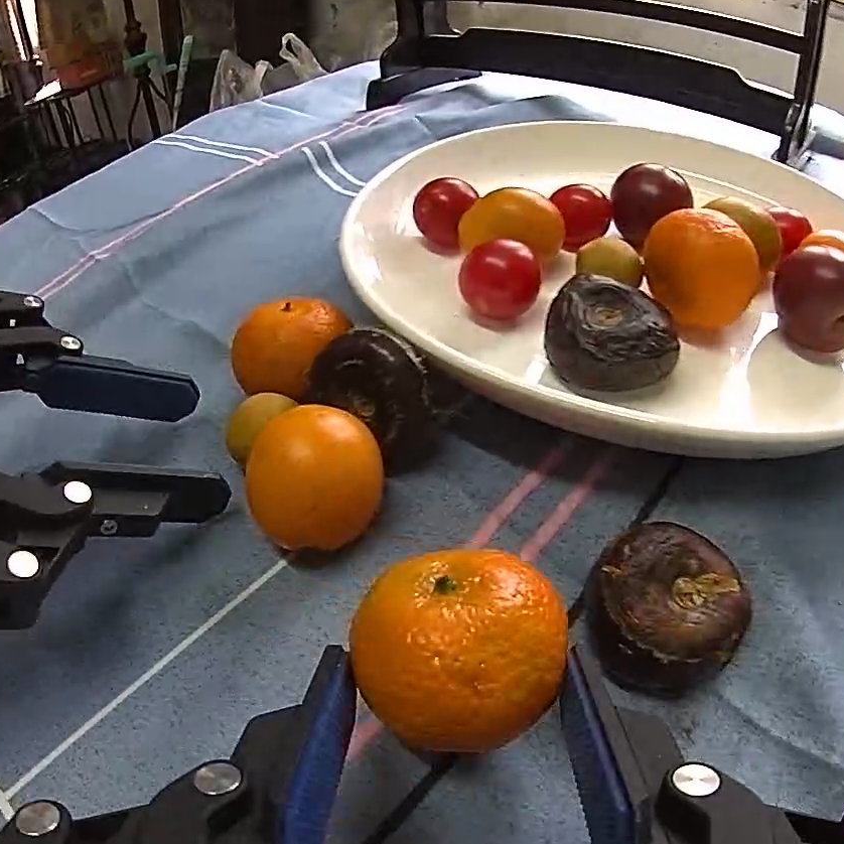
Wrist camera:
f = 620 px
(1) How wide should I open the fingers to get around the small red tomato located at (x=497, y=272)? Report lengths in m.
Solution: 0.029 metres
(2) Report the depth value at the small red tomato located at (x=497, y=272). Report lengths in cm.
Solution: 20.6 centimetres
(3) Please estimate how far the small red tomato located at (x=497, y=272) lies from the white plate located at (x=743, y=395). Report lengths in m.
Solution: 0.096 metres
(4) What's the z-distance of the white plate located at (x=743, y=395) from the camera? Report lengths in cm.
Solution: 19.5 centimetres
